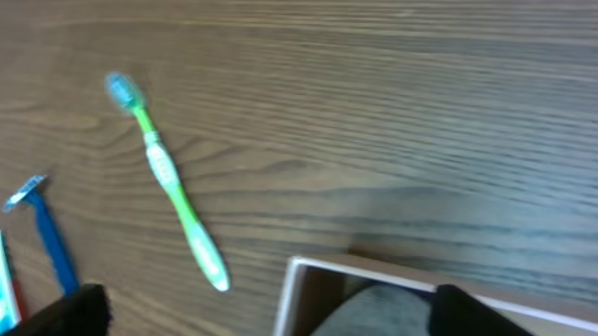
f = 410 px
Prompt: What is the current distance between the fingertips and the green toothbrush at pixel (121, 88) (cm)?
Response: about 26.1 cm

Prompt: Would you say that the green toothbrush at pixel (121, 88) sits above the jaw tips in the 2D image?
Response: yes

